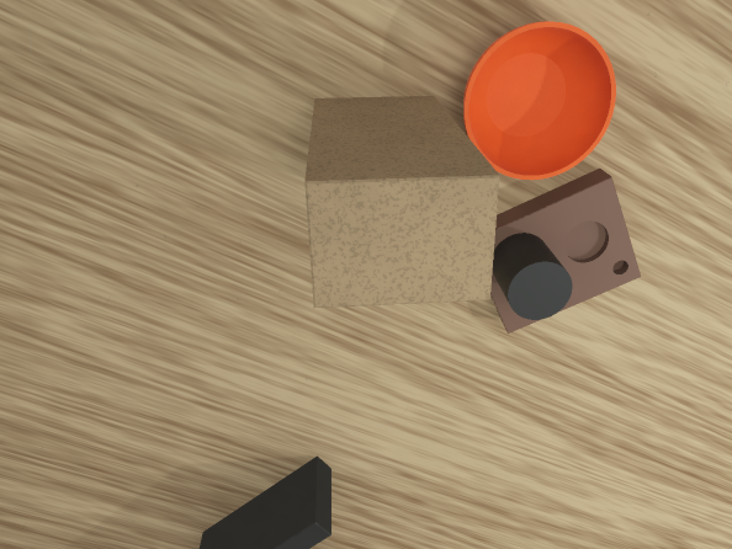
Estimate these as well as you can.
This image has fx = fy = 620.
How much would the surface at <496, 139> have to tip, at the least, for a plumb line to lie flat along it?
45°
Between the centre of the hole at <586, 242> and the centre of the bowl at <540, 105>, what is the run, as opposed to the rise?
10 centimeters
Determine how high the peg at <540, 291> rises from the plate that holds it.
4 centimeters
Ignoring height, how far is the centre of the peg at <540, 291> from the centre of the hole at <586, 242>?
4 centimeters
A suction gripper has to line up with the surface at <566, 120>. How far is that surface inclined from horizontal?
42°
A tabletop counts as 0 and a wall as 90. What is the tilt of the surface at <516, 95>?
0°
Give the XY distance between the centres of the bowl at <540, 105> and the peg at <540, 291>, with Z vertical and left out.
10 centimeters
